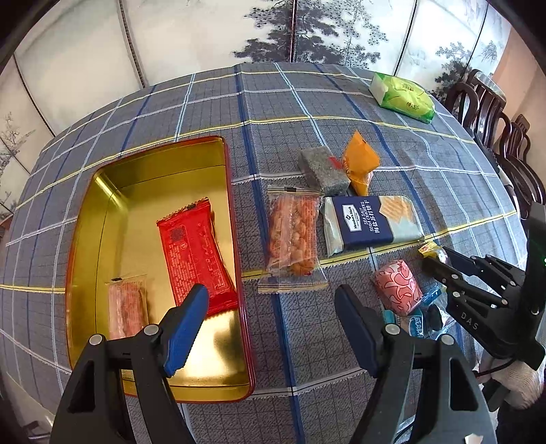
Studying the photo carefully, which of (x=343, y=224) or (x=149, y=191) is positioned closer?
(x=343, y=224)

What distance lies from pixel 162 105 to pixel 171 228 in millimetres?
307

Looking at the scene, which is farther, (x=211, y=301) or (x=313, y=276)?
(x=313, y=276)

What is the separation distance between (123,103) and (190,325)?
22.08 inches

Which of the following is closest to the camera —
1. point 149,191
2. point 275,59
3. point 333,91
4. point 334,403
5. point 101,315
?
point 334,403

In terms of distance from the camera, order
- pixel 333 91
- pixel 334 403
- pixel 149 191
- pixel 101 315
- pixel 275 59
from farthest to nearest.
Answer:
pixel 275 59 > pixel 333 91 > pixel 149 191 > pixel 101 315 > pixel 334 403

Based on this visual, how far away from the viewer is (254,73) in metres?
0.372

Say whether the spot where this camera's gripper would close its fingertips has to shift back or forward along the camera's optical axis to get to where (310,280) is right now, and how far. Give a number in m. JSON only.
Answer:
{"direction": "forward", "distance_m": 0.053}

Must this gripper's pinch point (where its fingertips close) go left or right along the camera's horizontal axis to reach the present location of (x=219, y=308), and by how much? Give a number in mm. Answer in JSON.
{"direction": "left", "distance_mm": 43}

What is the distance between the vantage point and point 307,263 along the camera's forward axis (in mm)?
171

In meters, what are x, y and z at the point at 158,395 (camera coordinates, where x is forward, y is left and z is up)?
(0.041, 0.034, -0.049)

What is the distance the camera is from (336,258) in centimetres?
19.6

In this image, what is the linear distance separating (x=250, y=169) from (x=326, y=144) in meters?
0.114

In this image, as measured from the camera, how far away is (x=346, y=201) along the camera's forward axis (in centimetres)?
20.5

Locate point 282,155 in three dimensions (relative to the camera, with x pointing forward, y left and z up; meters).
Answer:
(0.253, -0.014, 0.096)

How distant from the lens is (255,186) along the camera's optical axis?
228 mm

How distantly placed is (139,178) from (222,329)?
20.7 cm

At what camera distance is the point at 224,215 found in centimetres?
21.4

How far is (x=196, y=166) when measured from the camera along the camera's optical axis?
233 millimetres

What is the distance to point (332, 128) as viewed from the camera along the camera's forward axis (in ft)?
0.922

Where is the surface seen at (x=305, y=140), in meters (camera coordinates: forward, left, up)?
(0.267, -0.047, 0.126)

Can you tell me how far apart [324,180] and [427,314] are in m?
0.176

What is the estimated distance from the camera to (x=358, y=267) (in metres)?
0.192

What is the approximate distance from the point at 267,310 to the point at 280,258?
4.8cm

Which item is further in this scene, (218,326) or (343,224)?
(343,224)

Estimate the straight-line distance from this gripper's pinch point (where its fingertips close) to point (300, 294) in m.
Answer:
0.061

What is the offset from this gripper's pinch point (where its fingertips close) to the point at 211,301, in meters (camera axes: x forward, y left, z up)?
(0.034, 0.051, -0.023)
